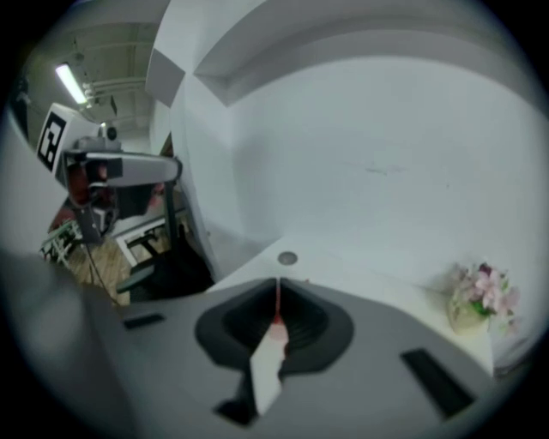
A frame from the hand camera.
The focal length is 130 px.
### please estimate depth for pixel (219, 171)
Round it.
around 54 centimeters

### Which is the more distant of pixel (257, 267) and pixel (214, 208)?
pixel (214, 208)

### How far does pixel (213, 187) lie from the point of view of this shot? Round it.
around 53 centimeters

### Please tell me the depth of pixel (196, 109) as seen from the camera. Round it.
around 38 centimeters

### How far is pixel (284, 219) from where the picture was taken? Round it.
around 49 centimeters

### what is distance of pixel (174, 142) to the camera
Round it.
around 56 centimeters

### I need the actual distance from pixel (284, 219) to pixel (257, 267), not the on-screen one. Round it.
around 20 centimeters

